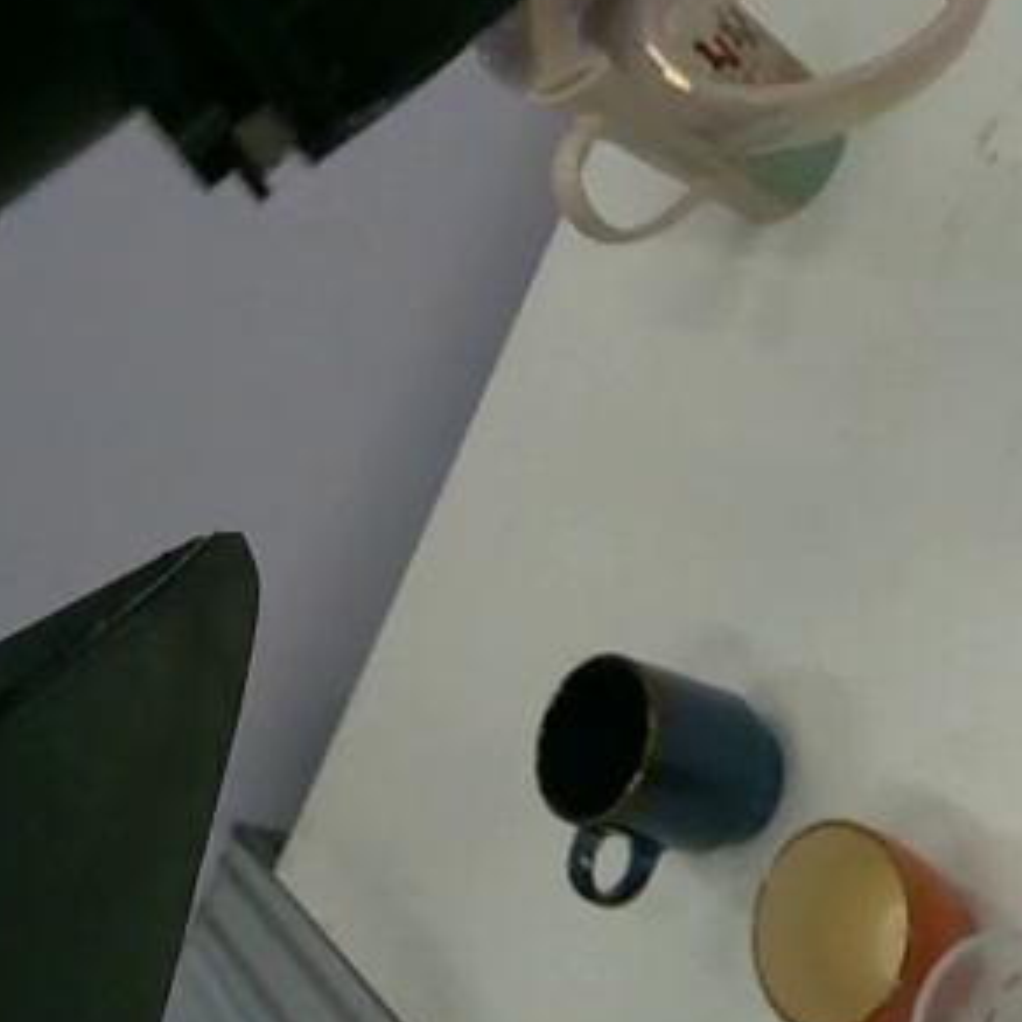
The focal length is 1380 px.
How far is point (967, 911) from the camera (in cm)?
45.3
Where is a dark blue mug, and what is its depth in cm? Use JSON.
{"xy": [652, 757], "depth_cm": 47.9}
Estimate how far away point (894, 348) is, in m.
0.58
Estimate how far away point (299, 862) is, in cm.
75.2
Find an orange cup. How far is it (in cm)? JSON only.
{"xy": [855, 922], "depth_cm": 42.4}
